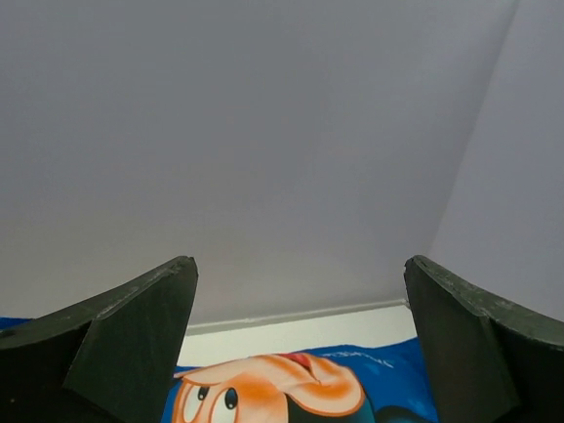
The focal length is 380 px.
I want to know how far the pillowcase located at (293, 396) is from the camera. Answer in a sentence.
I'd say 510 mm.

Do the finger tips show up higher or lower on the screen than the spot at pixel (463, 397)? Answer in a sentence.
The finger tips are higher in the photo.

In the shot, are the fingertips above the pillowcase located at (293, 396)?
Yes.

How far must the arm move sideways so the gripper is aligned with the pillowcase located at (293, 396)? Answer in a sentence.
My estimate is 23 mm to the left.

